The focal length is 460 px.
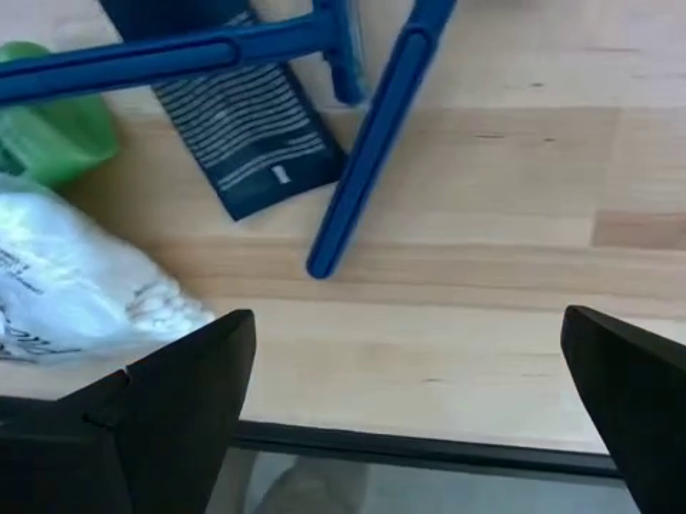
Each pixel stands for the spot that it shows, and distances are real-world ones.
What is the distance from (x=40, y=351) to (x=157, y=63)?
116 millimetres

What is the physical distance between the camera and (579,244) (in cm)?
14.3

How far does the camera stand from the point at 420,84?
130mm

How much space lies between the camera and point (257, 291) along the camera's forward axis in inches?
7.06

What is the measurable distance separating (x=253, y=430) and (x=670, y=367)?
18.9cm

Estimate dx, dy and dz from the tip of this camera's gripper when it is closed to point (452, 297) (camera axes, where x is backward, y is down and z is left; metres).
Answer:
(-0.054, -0.004, -0.020)

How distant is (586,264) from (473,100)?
6.5 centimetres

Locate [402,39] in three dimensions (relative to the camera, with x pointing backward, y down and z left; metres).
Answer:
(-0.112, -0.053, -0.015)

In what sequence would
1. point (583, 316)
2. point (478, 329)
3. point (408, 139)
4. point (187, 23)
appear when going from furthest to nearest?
point (478, 329)
point (408, 139)
point (187, 23)
point (583, 316)

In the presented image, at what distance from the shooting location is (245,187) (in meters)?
0.15

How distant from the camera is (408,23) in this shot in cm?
11.0

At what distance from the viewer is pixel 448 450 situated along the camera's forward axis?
0.20 metres

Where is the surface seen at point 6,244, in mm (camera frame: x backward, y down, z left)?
(-134, -3, 93)

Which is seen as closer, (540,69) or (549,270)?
(540,69)

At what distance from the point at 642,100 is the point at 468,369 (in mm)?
109

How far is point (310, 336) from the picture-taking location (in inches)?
7.29

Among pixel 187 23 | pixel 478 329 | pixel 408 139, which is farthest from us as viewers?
pixel 478 329

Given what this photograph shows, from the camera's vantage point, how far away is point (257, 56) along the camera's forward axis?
0.12 m

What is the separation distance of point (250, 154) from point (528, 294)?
0.10 meters

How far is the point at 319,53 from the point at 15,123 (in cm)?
8.7

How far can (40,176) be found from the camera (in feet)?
0.47

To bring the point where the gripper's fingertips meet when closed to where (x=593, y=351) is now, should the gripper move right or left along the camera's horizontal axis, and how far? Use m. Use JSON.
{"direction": "right", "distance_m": 0.033}

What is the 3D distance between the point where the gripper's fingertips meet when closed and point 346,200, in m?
0.05

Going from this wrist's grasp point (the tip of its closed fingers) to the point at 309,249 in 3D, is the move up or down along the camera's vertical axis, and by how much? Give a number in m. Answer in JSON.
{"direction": "up", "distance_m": 0.021}

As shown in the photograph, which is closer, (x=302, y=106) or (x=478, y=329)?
(x=302, y=106)

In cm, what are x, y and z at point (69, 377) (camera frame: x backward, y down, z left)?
(-23.0, 5.8, 13.0)

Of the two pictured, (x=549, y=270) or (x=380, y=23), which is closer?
(x=380, y=23)
